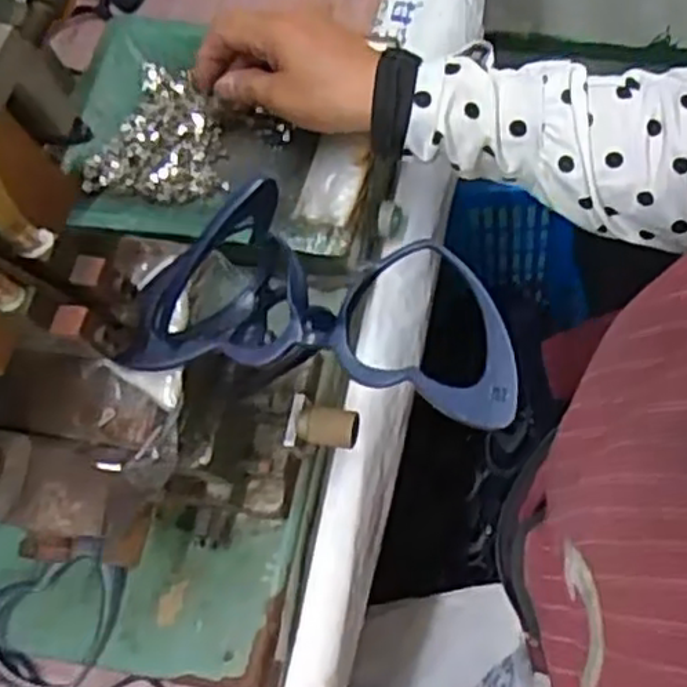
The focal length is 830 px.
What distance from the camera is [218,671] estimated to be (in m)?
0.428

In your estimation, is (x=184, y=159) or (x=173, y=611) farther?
(x=184, y=159)

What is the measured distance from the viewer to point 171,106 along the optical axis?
1.709 ft

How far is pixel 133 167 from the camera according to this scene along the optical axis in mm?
505

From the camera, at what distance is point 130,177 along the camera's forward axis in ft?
1.652

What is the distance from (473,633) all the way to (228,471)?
402 millimetres

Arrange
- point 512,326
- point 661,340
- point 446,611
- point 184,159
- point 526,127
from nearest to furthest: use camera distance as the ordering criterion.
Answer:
point 661,340 → point 526,127 → point 184,159 → point 446,611 → point 512,326

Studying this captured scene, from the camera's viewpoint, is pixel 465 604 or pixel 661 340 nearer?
pixel 661 340

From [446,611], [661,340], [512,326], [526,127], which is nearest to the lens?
[661,340]

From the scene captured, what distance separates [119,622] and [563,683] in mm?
228

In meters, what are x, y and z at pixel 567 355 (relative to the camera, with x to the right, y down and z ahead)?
(0.208, 0.010, 0.767)

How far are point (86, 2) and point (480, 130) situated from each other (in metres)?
0.372

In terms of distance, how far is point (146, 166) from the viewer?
50.5 cm

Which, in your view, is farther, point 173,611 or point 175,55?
point 175,55

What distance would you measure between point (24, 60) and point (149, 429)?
0.447 ft

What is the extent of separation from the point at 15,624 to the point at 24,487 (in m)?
0.156

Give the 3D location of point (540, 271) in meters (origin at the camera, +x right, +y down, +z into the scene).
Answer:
(0.261, -0.097, 1.088)

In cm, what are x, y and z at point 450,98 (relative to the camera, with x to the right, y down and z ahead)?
(5.5, -12.8, 41.8)

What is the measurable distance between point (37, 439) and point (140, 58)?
0.299 meters

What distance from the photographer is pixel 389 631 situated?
0.764 m

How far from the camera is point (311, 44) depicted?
431 millimetres

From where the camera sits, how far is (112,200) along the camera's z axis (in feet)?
1.621

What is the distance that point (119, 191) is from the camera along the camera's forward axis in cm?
50.1
